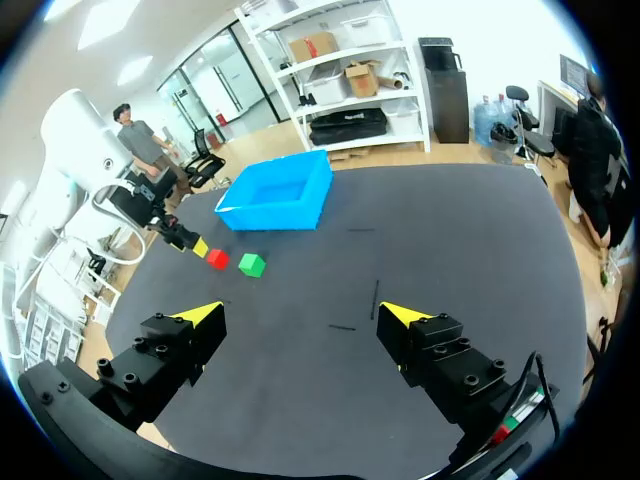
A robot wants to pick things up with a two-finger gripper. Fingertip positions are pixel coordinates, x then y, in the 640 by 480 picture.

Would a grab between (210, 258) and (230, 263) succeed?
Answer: Yes

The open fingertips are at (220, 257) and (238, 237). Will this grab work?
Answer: No

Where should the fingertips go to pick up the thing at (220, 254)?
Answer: [[211, 271], [228, 251]]

